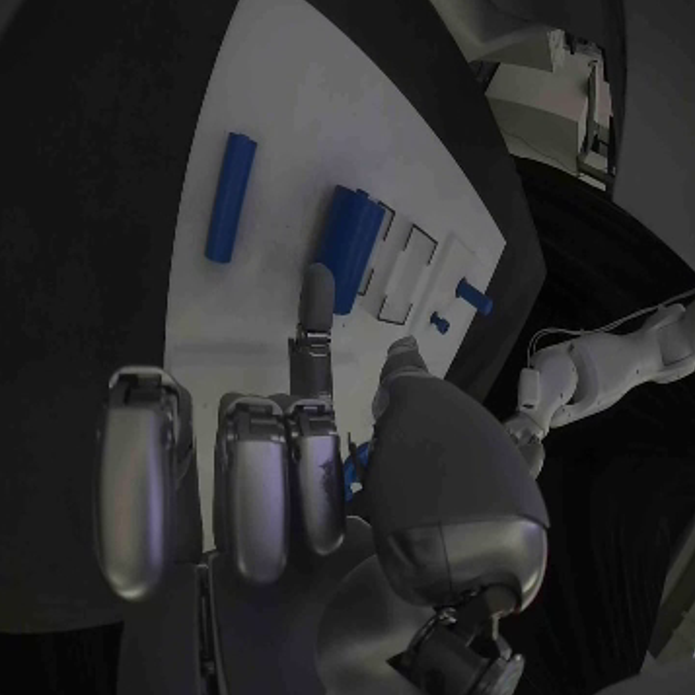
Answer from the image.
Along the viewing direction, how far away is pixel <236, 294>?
About 155 millimeters.

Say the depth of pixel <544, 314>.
About 970 millimeters.

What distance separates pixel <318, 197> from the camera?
About 160 millimeters.

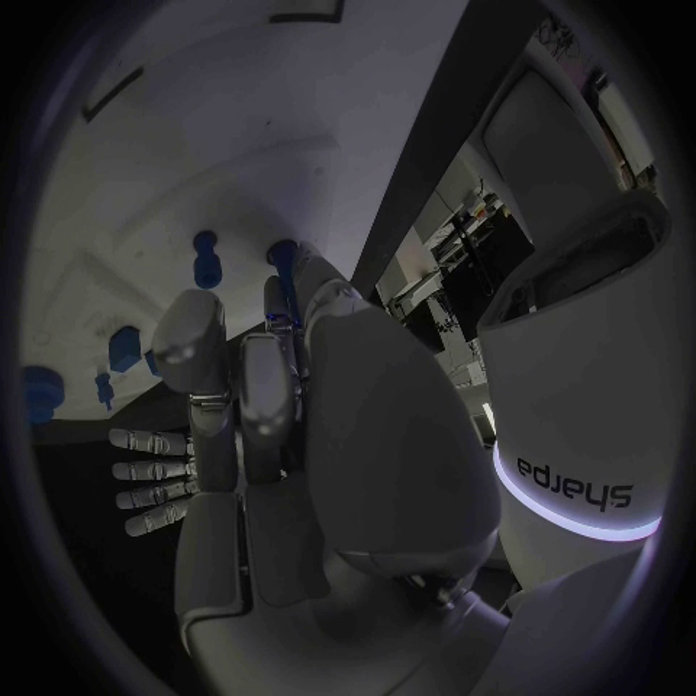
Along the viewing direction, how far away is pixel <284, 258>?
About 119 millimeters.

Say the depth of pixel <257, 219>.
About 88 millimeters.

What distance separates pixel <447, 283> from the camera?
About 993 millimeters.

